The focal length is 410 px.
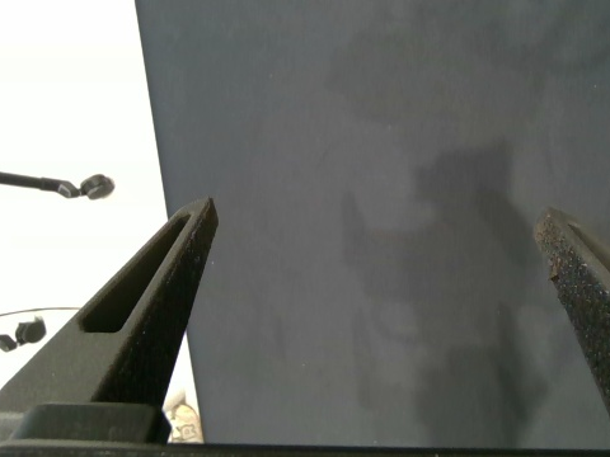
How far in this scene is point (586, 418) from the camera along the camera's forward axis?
262mm

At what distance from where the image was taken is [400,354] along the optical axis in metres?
0.30

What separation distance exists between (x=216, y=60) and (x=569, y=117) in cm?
24.4

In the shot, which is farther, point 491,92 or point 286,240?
point 286,240

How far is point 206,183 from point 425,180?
0.17m

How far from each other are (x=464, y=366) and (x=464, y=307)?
44 millimetres

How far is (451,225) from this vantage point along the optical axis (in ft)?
0.89

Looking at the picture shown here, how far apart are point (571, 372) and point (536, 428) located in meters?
0.05

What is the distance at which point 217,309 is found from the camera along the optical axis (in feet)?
1.16

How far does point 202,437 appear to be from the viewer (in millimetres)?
382

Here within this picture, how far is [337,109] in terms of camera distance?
28.6 centimetres

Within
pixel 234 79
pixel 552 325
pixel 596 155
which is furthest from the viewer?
pixel 234 79

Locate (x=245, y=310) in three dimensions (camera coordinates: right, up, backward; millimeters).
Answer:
(-47, -67, -343)

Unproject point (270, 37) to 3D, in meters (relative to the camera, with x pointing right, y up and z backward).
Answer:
(-0.024, 0.135, -0.293)

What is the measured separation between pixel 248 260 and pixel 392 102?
0.16 meters

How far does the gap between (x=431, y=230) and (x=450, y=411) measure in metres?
0.14

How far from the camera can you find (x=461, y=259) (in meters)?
0.27

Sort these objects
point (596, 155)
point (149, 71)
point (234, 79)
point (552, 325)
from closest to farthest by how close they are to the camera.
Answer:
point (596, 155)
point (552, 325)
point (234, 79)
point (149, 71)

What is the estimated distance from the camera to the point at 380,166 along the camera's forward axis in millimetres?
282

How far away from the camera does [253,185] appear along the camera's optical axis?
0.32 meters

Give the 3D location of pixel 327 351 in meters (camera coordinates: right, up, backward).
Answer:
(0.018, -0.096, -0.323)

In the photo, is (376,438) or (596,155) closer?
(596,155)

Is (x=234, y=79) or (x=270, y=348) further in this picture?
(x=270, y=348)
